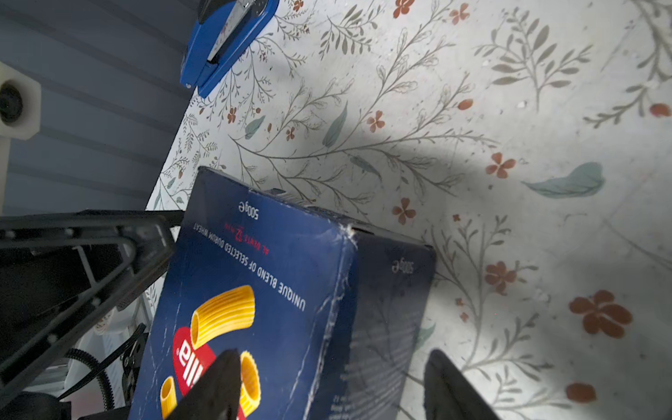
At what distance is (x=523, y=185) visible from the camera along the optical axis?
0.143 metres

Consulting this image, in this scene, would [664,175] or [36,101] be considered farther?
[36,101]

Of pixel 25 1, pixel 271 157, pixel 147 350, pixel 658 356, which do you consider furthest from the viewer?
pixel 25 1

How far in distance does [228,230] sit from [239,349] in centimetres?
5.5

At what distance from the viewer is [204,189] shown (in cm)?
18.7

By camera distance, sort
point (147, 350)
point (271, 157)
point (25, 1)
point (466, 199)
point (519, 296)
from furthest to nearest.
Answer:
point (25, 1)
point (271, 157)
point (147, 350)
point (466, 199)
point (519, 296)

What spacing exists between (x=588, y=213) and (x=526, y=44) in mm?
83

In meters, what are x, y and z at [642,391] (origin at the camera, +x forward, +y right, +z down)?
(0.112, 0.107, 0.059)

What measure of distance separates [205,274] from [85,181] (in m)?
0.400

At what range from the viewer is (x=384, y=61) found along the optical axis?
0.683ft

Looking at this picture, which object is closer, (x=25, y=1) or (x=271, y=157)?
(x=271, y=157)

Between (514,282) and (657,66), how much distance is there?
0.322 ft

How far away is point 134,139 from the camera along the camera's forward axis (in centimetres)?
45.0

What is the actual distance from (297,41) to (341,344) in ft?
0.836

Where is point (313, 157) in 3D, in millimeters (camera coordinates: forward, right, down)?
(238, -18, -39)

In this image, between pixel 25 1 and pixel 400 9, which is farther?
pixel 25 1

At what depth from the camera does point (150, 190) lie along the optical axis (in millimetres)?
500

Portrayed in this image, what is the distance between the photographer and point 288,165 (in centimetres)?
25.5

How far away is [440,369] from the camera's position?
87 millimetres

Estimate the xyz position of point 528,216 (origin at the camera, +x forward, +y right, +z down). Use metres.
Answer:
(0.140, 0.087, 0.002)

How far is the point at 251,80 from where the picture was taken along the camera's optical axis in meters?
0.318

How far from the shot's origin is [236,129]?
32.1 centimetres

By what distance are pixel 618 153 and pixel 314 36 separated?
0.228 metres
